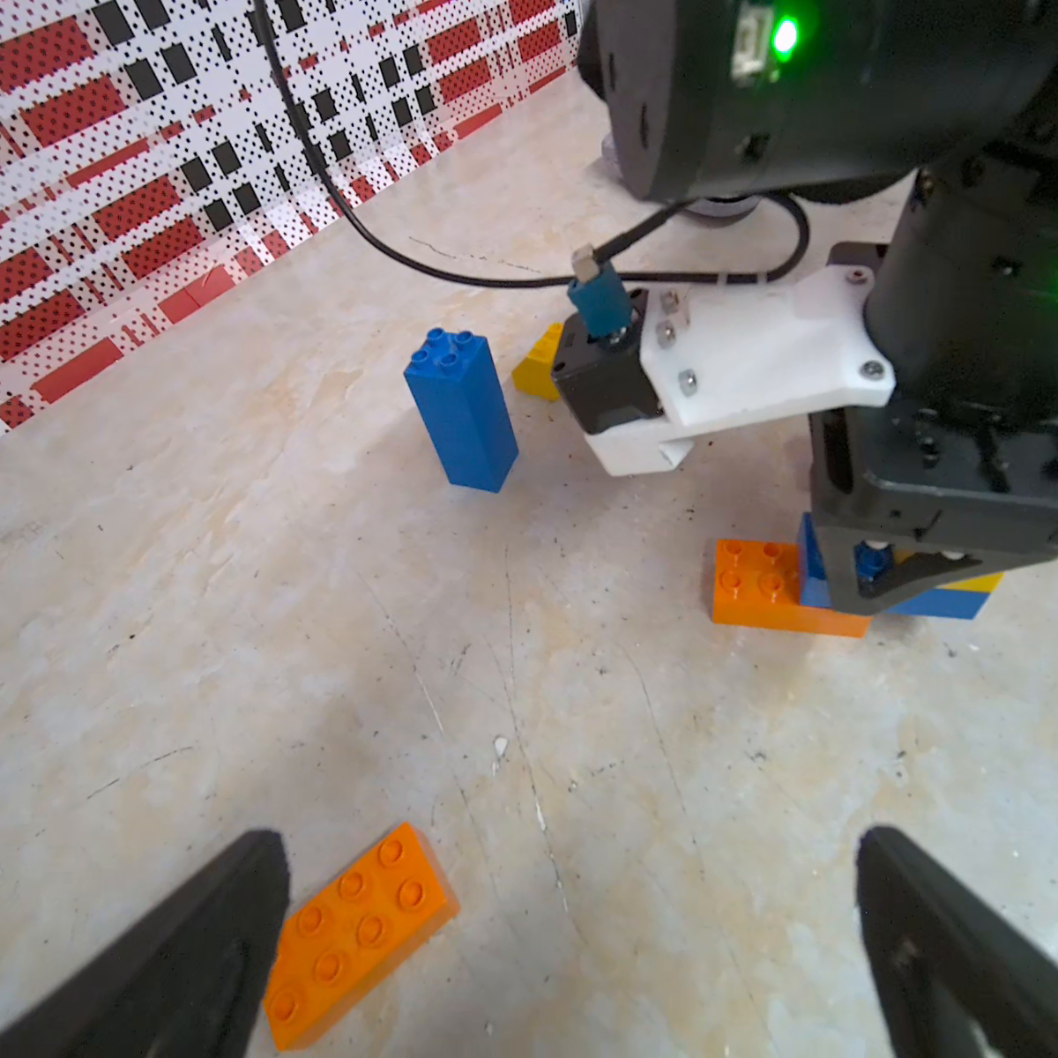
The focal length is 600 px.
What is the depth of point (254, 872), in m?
0.088
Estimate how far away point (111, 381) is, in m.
0.463
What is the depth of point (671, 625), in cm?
27.0
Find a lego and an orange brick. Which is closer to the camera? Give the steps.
Lego: at (382, 909), depth ≈ 20.4 cm
Orange brick: at (758, 582), depth ≈ 25.6 cm
Comparison: 20.4 < 25.6
Closer: lego
